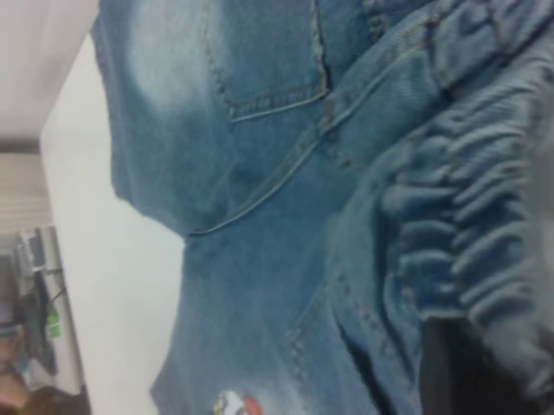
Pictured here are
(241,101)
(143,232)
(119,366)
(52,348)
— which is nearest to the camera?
(241,101)

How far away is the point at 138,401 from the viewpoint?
0.65 metres

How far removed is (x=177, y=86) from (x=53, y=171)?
554 mm

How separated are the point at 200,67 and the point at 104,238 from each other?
1.235ft

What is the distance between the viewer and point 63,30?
67.5 centimetres

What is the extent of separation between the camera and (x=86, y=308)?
2.648ft

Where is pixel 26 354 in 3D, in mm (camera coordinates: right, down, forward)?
(-1026, 594, 2217)

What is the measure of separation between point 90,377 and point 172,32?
0.66 m

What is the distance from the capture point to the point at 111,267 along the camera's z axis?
666 millimetres

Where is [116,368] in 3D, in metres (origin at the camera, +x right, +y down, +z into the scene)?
(-0.209, 0.211, 0.711)

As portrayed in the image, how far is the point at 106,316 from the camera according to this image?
2.348 feet

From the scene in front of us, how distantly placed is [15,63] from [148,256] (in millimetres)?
386

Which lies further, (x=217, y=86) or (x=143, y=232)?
(x=143, y=232)

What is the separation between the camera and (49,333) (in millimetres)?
1812

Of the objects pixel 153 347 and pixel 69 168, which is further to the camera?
pixel 69 168

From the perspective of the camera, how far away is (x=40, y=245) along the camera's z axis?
173.2 centimetres

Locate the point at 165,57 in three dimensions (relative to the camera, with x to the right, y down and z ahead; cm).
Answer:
(-8.0, -11.6, 39.7)

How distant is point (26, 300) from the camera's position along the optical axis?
2.16 metres

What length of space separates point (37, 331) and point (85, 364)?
49.54 inches

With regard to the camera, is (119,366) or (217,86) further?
(119,366)

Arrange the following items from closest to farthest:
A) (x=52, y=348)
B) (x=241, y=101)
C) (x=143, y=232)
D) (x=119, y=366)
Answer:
1. (x=241, y=101)
2. (x=143, y=232)
3. (x=119, y=366)
4. (x=52, y=348)

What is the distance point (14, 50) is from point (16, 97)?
151mm

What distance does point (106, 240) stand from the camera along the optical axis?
66.4cm
